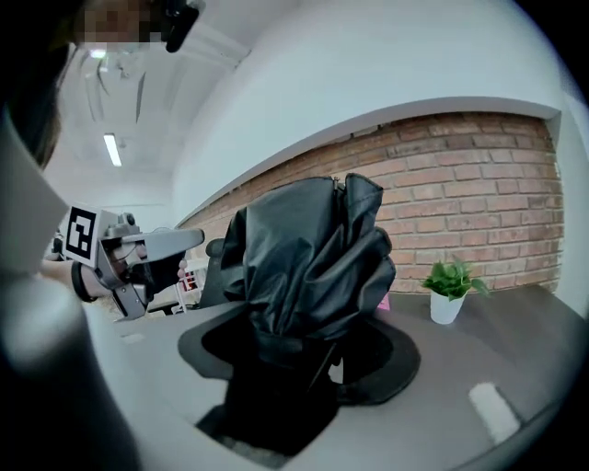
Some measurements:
Q1. Tell me the distance from the viewpoint to point (379,166). Reply in plain English.
A1. 45.9 cm from the camera.

Q2. Is it point (345,138) or point (286,235) that's closer to the camera? Reply in plain English.
A2. Closer: point (286,235)

Q3. Checking: how far is point (270,175) from my camera right now? Reply in plain English.
A3. Somewhere near 80.3 cm.

Q4. Tell me the distance between the camera and point (338,120). Reply in plain English.
A4. Close to 39.4 cm.

